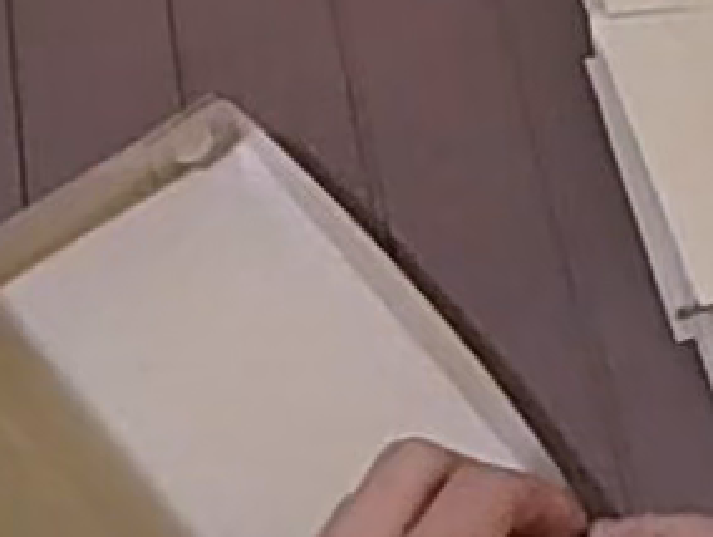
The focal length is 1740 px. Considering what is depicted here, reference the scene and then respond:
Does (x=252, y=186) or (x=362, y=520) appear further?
(x=252, y=186)

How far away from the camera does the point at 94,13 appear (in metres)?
0.607

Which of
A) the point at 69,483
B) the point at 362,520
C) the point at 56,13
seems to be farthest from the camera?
the point at 56,13

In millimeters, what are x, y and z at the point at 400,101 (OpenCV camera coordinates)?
(15, -56, 585)

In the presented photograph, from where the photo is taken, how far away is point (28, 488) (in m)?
0.510

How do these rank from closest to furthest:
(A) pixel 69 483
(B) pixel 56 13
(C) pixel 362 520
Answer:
(C) pixel 362 520, (A) pixel 69 483, (B) pixel 56 13

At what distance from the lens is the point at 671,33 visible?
563 millimetres

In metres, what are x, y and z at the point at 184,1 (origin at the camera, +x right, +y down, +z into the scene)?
(-0.060, -0.094, 0.609)

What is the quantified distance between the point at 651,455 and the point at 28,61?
0.251 meters

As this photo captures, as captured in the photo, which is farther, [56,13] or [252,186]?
[56,13]

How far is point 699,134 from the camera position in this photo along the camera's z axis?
1.779 ft

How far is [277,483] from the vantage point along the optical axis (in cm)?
51.1

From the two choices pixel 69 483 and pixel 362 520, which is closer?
pixel 362 520

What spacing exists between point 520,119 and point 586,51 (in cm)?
3.3

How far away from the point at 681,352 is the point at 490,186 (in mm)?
84

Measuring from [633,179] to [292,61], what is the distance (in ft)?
0.408

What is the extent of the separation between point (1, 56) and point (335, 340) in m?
0.168

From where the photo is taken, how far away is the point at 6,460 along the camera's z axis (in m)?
0.512

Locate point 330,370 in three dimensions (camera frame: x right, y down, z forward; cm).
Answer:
(-0.8, 3.1, 52.2)

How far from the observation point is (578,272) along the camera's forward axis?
0.548 meters

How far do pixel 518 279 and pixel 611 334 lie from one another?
35 mm

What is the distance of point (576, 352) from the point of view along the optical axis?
0.534 meters

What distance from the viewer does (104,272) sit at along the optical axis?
54.1 centimetres
